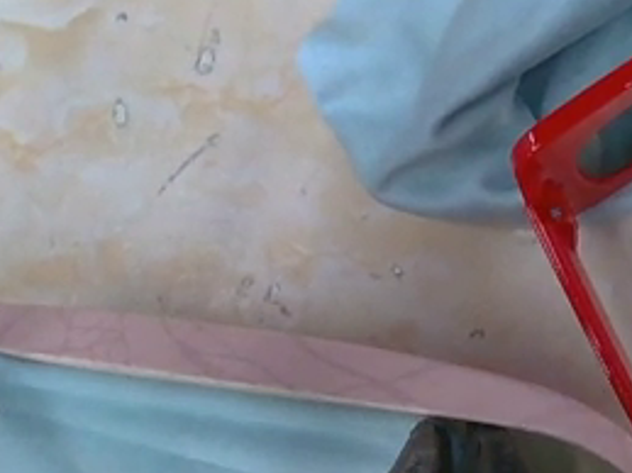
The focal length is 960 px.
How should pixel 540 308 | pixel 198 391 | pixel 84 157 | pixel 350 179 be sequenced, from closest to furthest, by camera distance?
1. pixel 198 391
2. pixel 540 308
3. pixel 350 179
4. pixel 84 157

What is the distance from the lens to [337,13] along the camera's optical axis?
0.709 ft

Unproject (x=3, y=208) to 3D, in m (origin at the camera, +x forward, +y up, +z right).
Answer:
(0.244, 0.006, -0.073)

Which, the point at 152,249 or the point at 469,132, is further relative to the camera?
the point at 152,249

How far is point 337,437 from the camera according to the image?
155mm

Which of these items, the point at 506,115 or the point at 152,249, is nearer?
the point at 506,115

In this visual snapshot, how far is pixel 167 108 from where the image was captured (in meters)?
0.230

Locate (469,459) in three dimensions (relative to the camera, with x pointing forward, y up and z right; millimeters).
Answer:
(122, -29, 20)

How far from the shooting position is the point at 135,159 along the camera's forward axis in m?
0.232

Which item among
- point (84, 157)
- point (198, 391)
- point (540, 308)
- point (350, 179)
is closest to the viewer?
point (198, 391)

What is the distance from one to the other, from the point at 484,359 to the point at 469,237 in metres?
0.026

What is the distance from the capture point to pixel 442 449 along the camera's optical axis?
0.127 metres

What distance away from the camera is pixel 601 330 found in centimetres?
18.0

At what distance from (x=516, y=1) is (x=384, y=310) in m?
0.068

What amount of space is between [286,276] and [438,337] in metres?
0.037

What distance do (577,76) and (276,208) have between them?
2.85 inches

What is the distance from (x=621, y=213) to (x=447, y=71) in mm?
44

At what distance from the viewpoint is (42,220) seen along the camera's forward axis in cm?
23.9

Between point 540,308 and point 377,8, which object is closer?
point 540,308

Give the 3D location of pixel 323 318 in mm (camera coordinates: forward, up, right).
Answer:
(208, -18, 2)

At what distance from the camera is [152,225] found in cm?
22.8

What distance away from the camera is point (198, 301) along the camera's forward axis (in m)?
0.220
